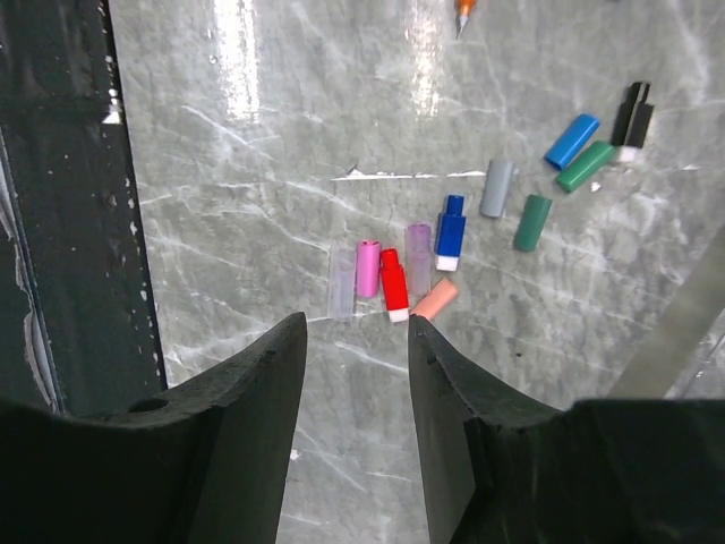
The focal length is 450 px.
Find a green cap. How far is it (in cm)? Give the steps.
Pixel: (600, 152)
Endpoints: (561, 186), (609, 144)
Span in pixels = √((609 − 561)² + (186 − 144)²) = 64 px
Actual span ≈ 3.2 cm
Depth = focal length × actual span ÷ span in pixels = 450 × 3.2 ÷ 64 = 22.5 cm
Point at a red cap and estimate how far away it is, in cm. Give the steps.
Pixel: (391, 271)
Endpoints: (388, 250), (398, 309)
Span in pixels = √((398 − 388)² + (309 − 250)²) = 60 px
Actual span ≈ 3.4 cm
Depth = focal length × actual span ÷ span in pixels = 450 × 3.4 ÷ 60 = 25.5 cm
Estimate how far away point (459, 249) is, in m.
0.24
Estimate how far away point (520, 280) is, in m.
0.26
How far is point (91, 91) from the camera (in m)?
0.23
